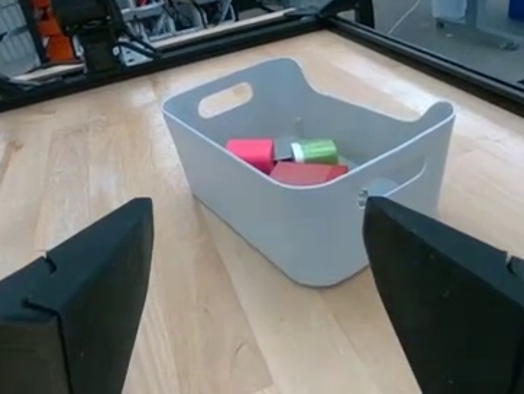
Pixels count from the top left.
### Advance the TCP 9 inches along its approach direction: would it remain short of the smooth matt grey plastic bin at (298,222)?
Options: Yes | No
No

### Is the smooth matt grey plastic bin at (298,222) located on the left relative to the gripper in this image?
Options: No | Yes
No

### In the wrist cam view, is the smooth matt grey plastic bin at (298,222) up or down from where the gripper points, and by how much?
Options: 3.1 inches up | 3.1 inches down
3.1 inches down

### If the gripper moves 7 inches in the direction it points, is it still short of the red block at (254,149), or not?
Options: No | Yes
Yes

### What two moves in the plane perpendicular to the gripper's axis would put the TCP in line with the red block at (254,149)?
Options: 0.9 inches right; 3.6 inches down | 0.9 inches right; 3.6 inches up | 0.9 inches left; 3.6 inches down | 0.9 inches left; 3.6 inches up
0.9 inches right; 3.6 inches down

